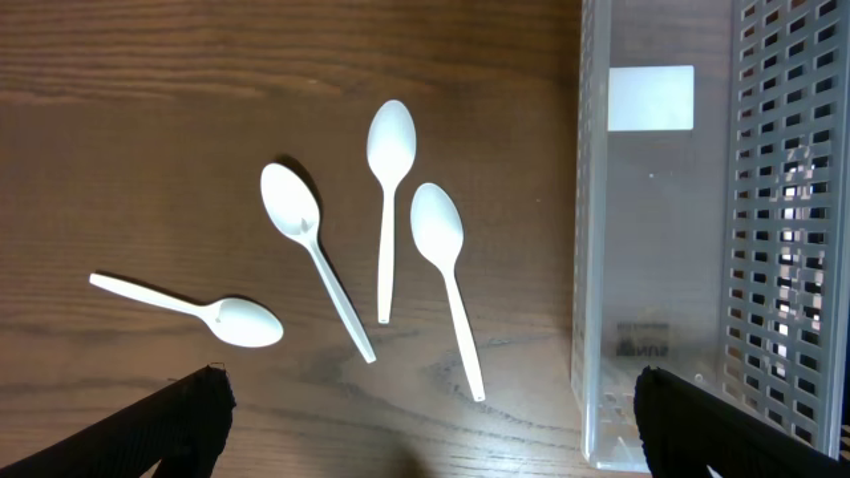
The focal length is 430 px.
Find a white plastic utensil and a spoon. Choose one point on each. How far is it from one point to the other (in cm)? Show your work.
White plastic utensil: pixel (290, 203), depth ≈ 32.5 cm
Spoon: pixel (434, 218), depth ≈ 32.3 cm
Gap across the image ≈ 11.0 cm
Depth gap = 32.5 − 32.3 = 0.2 cm
Total distance = √(gap across the image² + depth gap²) = √(11.0² + 0.2²) = 11.0 cm
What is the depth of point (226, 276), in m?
0.344
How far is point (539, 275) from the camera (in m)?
0.320
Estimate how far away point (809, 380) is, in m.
0.227
